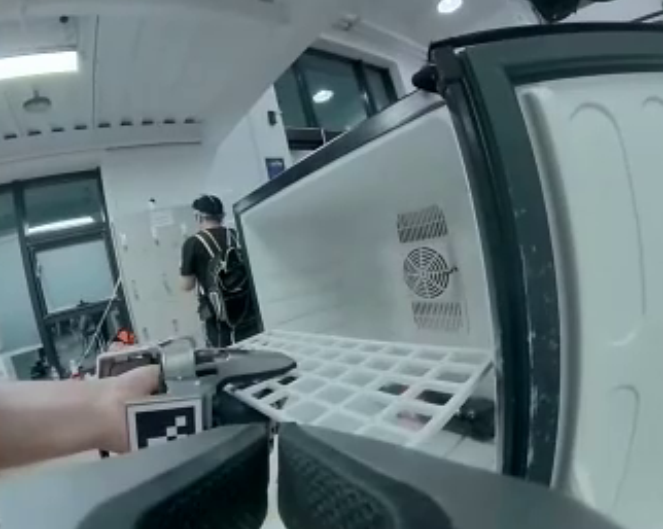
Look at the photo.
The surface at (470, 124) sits 16.7 cm from the camera.
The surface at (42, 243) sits 227.1 cm from the camera.
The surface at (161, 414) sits 17.2 cm from the camera.
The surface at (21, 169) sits 206.0 cm from the camera.
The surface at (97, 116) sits 228.3 cm from the camera.
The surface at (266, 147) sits 377.9 cm from the camera.
